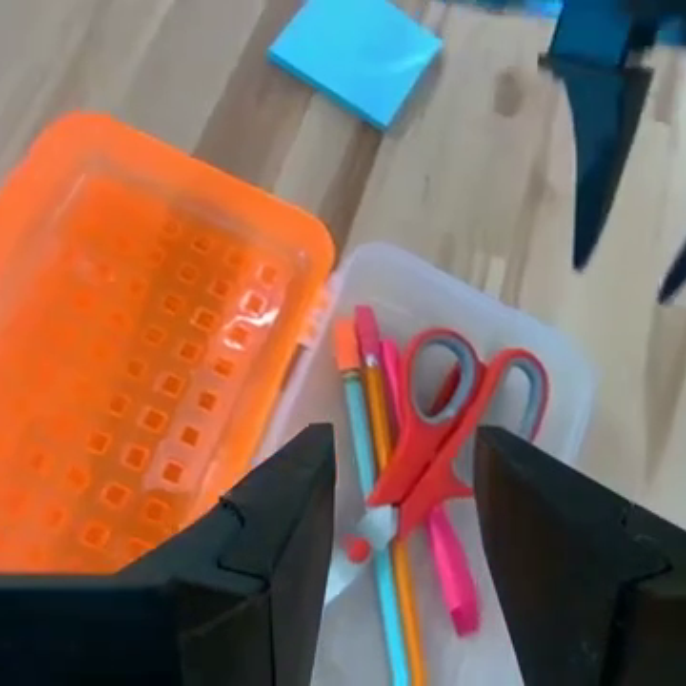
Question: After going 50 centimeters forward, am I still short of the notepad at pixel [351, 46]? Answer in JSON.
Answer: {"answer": false}

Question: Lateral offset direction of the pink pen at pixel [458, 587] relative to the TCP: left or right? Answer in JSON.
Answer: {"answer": "right"}

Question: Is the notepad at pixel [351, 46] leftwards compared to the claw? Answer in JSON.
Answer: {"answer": true}

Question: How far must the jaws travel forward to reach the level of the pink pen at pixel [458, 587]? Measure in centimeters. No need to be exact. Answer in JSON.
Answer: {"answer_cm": 13}

